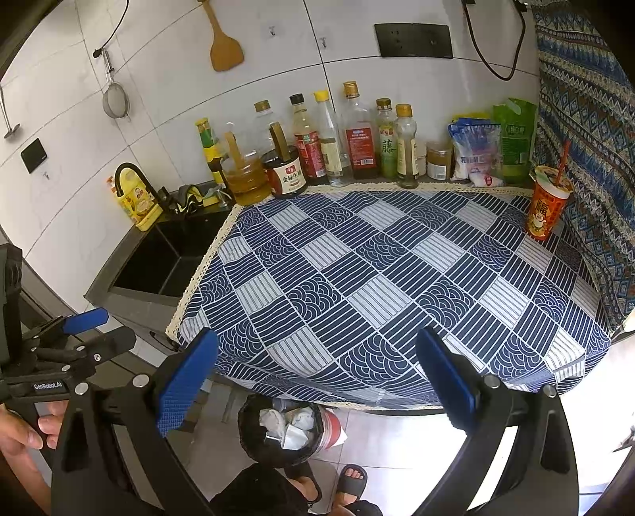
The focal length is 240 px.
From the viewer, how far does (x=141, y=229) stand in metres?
0.75

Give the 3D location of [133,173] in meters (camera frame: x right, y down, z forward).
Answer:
(-0.666, -0.330, 0.667)

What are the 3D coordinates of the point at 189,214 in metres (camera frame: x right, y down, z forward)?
(-0.414, -0.162, 0.719)

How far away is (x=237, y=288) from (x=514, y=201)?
65.1 cm

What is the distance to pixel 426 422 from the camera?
84.8cm

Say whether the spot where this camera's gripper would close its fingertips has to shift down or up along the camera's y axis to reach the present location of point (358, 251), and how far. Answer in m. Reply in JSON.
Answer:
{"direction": "up", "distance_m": 0.059}

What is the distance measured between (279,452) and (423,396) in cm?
46.2

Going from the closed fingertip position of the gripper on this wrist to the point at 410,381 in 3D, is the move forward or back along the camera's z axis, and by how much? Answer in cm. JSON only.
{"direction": "forward", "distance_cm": 15.1}

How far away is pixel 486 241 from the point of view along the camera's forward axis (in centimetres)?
37.5

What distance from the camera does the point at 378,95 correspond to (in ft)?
1.50

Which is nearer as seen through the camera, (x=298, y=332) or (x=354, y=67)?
(x=298, y=332)

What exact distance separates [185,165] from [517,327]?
3.241 ft

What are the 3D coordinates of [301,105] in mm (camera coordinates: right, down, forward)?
(-31, -369, 485)

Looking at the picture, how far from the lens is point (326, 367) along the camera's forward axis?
0.31 metres

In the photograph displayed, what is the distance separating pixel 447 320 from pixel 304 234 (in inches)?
12.69

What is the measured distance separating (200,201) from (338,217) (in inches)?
19.29

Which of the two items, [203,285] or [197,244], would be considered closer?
[203,285]

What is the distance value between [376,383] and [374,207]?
1.168ft

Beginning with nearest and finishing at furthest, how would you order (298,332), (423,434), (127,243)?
(298,332), (127,243), (423,434)

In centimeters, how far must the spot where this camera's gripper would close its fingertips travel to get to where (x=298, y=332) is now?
23.8

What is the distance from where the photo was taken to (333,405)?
0.54 metres

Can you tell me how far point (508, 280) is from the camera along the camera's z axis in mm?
312

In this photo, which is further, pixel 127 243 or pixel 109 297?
pixel 127 243

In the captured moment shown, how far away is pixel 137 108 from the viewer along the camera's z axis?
1.786ft

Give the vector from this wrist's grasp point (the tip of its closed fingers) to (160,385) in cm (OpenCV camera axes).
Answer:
(-5.9, 0.9, -6.0)

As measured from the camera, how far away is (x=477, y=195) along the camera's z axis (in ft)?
1.51

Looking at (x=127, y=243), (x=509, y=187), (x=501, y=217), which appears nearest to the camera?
(x=501, y=217)
